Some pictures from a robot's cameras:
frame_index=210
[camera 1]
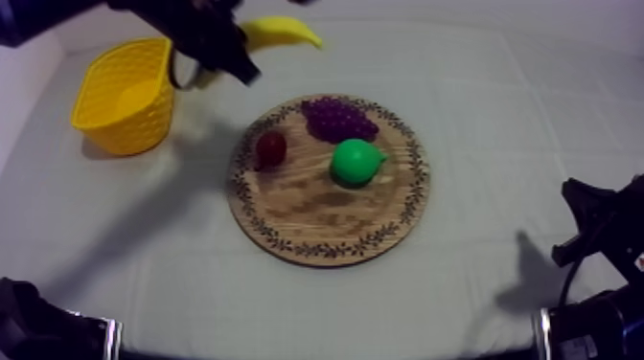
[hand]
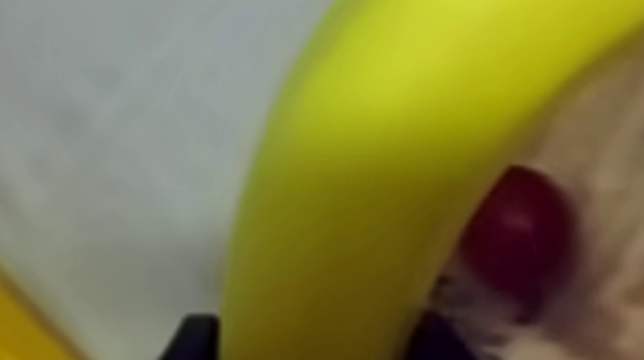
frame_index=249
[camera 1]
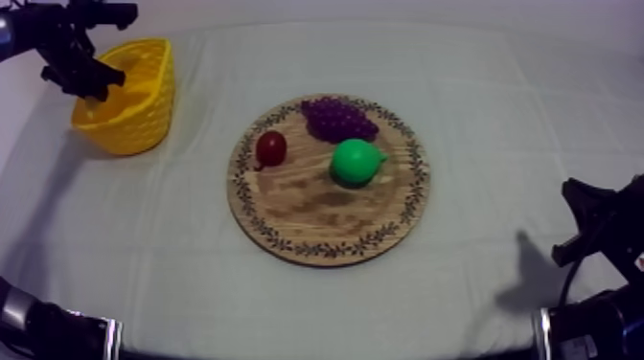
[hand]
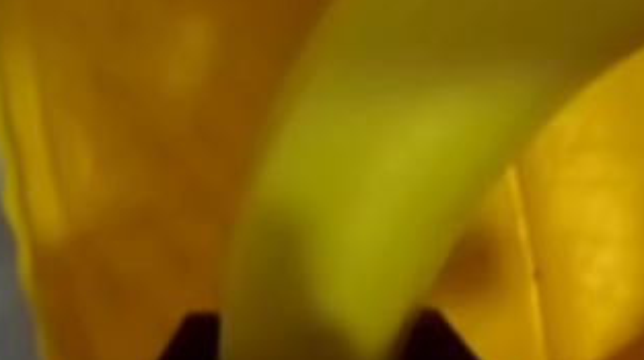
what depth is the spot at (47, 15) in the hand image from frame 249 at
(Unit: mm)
174 millimeters
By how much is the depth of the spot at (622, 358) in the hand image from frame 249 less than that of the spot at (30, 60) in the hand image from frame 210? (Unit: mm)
212 millimeters
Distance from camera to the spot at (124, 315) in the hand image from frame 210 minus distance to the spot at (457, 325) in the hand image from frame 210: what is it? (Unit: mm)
65 millimeters
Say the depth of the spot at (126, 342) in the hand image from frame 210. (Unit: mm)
420 millimeters
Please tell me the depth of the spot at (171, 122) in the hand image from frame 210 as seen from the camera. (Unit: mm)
418 millimeters
